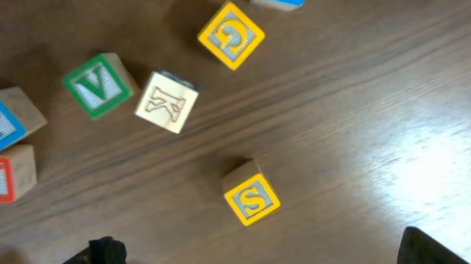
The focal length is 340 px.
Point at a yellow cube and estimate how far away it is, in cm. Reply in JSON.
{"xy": [230, 35], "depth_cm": 20.4}
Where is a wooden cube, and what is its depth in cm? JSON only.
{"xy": [1, 119], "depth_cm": 19.6}
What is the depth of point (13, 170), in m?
0.208
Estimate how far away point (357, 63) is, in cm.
25.2
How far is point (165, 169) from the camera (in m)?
0.251
